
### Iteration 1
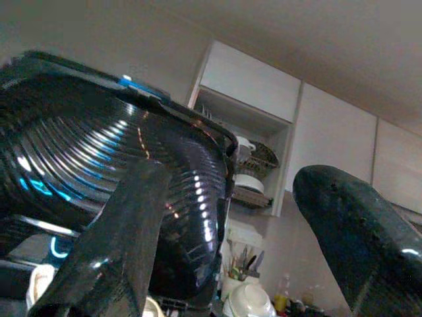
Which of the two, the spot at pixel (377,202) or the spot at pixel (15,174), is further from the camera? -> The spot at pixel (15,174).
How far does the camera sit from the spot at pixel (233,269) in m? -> 1.101m.
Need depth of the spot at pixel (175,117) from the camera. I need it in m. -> 0.533m.
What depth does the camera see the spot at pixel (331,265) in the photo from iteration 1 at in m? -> 0.078m.

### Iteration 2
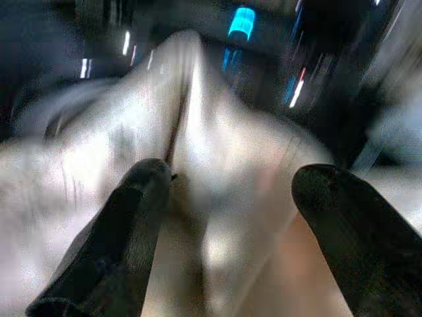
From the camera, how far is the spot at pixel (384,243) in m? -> 0.060m.
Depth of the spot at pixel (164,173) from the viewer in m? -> 0.094m.
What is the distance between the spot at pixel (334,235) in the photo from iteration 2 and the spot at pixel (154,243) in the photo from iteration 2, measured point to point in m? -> 0.054m.
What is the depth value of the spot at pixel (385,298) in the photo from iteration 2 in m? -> 0.060m.
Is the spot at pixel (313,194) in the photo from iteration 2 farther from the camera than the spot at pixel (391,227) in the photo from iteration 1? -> Yes.
